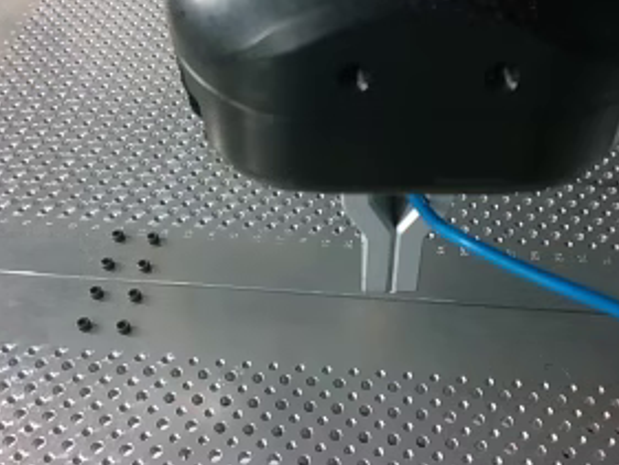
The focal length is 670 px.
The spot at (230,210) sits 60cm from the camera.
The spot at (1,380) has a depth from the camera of 50cm.
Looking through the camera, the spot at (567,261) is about 56cm away.
